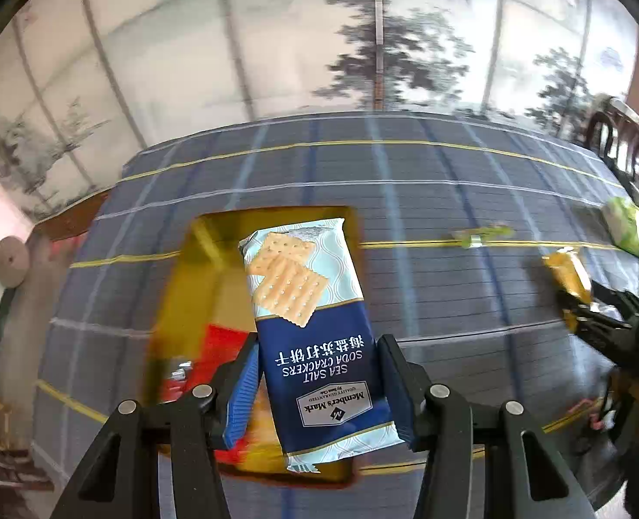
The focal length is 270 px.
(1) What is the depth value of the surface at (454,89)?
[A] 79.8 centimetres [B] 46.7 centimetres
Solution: A
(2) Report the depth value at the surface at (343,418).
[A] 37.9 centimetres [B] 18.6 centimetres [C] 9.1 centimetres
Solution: C
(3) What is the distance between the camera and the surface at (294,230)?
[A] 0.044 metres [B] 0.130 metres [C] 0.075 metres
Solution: B
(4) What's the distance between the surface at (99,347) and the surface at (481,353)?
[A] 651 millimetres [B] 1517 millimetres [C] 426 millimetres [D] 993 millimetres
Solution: C
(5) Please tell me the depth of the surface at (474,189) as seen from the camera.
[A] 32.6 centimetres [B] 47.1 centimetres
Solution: A
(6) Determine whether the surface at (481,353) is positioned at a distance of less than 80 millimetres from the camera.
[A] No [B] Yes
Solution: A
